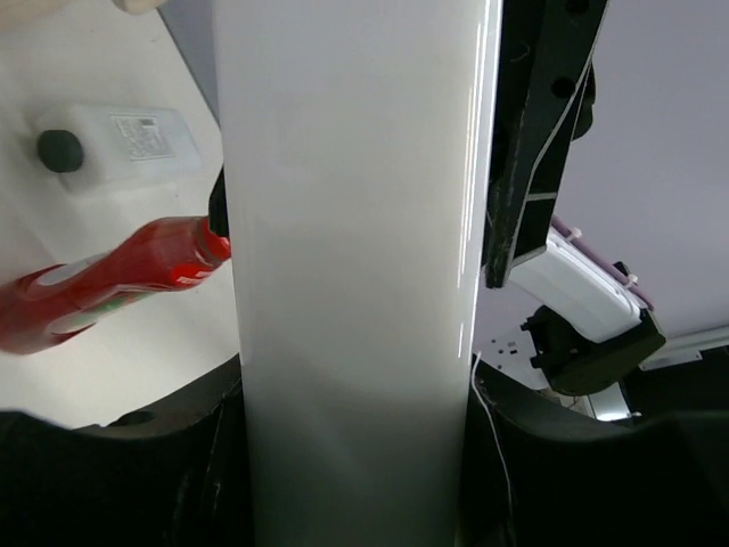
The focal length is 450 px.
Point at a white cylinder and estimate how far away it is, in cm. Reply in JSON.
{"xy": [358, 101], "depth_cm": 7.2}
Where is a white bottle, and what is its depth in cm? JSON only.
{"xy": [103, 148], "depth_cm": 39.5}
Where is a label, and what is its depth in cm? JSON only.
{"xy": [142, 133], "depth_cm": 45.0}
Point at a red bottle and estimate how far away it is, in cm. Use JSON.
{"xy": [51, 304], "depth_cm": 28.5}
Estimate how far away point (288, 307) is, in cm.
8.2
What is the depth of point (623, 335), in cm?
41.2
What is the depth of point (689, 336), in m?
0.844
